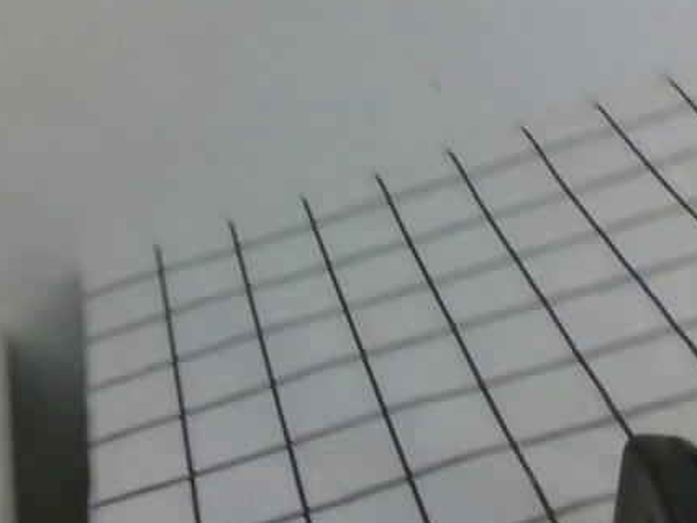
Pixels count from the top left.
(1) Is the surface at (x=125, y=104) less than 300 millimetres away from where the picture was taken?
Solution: No
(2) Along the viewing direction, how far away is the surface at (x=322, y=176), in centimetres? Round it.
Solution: 62 centimetres, roughly.
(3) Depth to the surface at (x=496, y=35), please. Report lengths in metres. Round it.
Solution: Close to 0.59 metres.
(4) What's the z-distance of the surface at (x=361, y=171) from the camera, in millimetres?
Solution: 627 millimetres, roughly.
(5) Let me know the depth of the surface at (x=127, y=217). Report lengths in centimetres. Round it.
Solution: 60 centimetres from the camera.
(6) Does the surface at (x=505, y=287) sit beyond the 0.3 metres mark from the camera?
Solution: Yes
